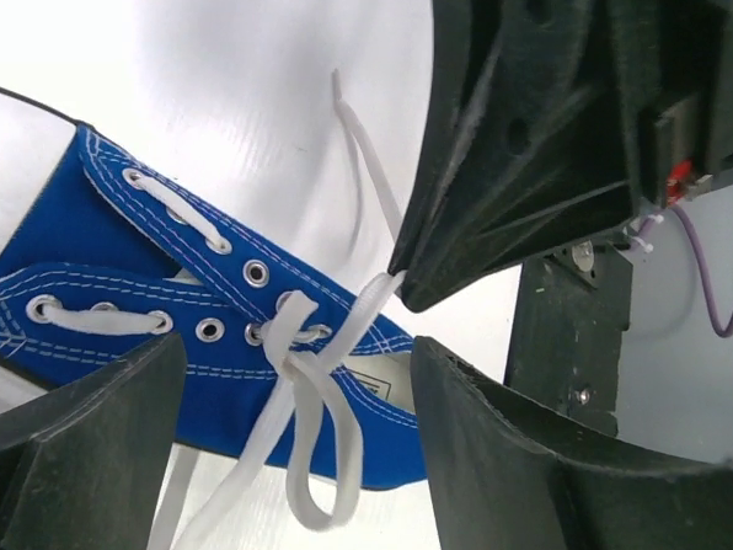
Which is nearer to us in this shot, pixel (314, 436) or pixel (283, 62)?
pixel (314, 436)

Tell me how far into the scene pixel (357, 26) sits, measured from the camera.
30.2cm

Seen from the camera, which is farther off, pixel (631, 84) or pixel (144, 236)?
pixel (144, 236)

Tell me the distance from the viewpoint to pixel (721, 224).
63.5cm

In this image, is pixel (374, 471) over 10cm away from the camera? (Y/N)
Y

